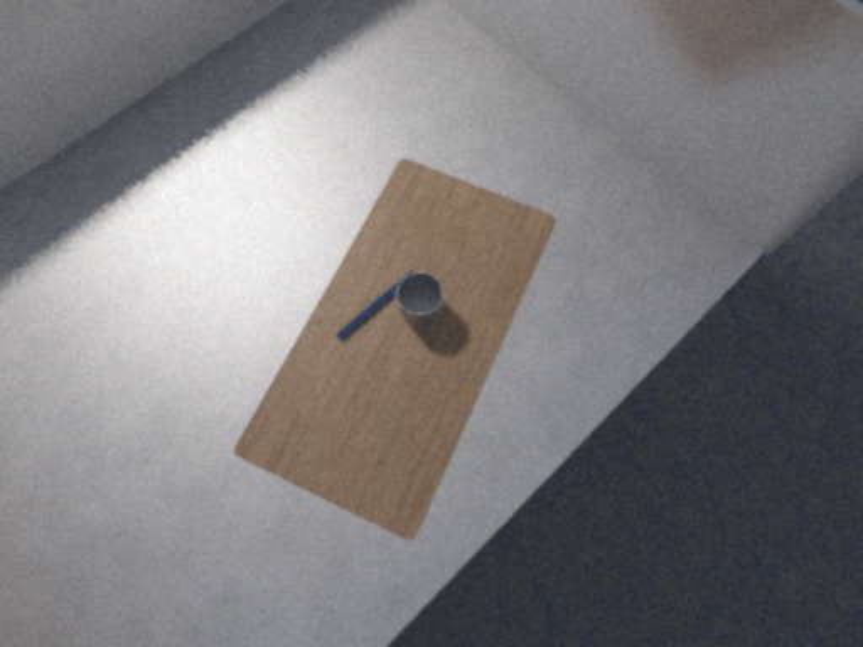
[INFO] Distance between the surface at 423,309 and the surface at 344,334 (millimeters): 152
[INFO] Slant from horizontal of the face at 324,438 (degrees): 0
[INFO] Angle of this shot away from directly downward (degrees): 21
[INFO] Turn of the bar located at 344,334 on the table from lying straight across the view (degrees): 44
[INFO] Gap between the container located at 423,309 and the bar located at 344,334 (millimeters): 12
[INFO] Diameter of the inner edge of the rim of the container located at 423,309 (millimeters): 80
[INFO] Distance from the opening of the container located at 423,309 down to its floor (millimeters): 63
